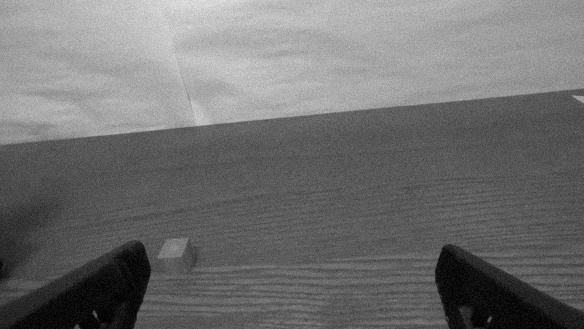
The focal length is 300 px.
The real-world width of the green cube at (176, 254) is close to 0.039 m.
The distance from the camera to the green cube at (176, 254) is 0.315 m.
